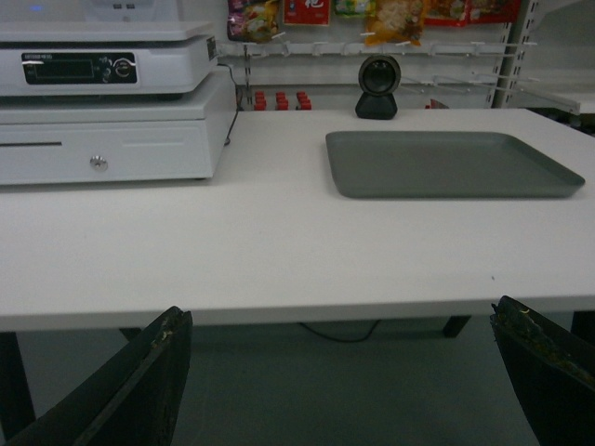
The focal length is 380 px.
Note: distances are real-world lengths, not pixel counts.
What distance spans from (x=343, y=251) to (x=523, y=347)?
308 millimetres

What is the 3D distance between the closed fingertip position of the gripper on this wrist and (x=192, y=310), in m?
0.25

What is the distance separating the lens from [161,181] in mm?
547

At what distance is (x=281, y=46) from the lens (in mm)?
1246

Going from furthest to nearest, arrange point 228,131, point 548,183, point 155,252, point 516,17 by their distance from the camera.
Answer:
point 516,17 → point 228,131 → point 548,183 → point 155,252

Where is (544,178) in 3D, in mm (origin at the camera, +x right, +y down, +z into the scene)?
(362, -78, 560)

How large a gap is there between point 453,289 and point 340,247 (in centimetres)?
12.0

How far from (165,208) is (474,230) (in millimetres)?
379

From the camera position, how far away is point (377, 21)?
3.960 feet

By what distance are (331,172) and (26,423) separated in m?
0.68

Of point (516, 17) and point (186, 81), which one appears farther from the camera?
point (516, 17)

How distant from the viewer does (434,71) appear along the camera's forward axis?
1327mm

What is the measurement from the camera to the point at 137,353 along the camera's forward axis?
0.08 metres

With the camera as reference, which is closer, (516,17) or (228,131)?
(228,131)

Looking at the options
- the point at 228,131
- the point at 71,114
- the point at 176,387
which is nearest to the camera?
the point at 176,387

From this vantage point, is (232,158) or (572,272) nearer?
(572,272)

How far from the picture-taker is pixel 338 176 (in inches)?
22.14

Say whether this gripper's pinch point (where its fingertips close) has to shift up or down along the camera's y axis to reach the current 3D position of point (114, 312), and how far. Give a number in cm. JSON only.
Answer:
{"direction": "down", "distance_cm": 4.8}

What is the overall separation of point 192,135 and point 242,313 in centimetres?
27.9

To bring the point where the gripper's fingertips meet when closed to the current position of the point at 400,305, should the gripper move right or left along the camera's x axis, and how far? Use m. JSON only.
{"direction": "right", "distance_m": 0.075}

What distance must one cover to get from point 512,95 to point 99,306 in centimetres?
153.3

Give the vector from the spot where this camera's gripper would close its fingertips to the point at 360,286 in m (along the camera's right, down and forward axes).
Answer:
(0.043, 0.029, 0.245)

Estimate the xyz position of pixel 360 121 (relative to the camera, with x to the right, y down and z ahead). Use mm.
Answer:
(127, -248, 851)

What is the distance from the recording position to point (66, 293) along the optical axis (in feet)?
1.10

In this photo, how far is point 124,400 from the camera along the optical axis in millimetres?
71

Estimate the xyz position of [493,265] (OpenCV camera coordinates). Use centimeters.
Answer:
(19.0, 3.5, 37.6)

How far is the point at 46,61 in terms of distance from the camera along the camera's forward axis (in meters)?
0.44
